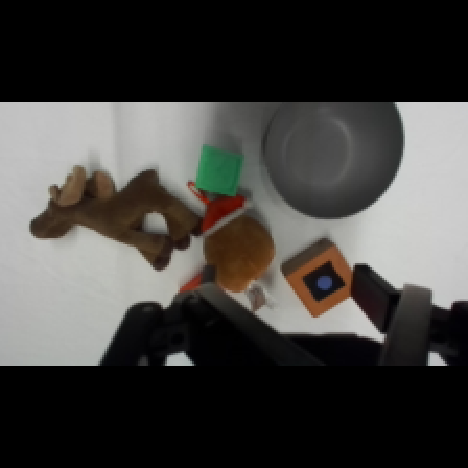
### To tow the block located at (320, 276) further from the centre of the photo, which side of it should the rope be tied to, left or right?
Right.

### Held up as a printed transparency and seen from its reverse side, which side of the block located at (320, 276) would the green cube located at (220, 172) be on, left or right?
Right.

